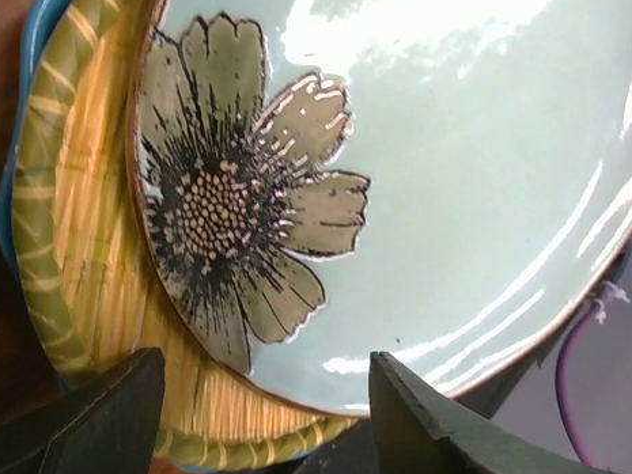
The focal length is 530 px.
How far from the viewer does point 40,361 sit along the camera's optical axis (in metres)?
0.15

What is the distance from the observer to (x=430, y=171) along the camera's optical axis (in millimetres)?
188

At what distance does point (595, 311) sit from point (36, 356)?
39.8 cm

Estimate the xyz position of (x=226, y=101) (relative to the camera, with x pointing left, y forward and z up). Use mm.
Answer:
(24, 142, 36)

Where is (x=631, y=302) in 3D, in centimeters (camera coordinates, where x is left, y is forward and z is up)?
(-28.0, 47.6, -5.8)

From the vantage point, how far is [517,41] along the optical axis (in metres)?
0.18

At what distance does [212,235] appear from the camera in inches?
5.90

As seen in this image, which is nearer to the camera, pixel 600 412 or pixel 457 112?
pixel 457 112

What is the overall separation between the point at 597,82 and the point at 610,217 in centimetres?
5.5

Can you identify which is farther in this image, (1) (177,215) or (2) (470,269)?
(2) (470,269)

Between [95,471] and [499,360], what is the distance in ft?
0.56

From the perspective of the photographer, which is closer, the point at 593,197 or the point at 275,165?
the point at 275,165

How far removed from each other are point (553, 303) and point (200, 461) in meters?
0.15

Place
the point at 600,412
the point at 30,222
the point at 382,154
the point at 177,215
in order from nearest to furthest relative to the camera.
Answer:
the point at 30,222 < the point at 177,215 < the point at 382,154 < the point at 600,412

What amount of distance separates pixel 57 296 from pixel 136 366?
2.4cm

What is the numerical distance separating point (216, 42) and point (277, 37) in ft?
0.06

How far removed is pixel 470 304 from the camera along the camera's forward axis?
0.687ft

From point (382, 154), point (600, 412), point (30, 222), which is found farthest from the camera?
point (600, 412)

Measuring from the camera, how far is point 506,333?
0.709ft

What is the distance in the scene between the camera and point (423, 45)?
0.550 feet

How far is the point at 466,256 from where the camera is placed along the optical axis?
0.20m

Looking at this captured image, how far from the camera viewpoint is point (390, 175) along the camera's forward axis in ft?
0.60

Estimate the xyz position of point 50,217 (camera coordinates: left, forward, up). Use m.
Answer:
(0.059, 0.116, 0.004)
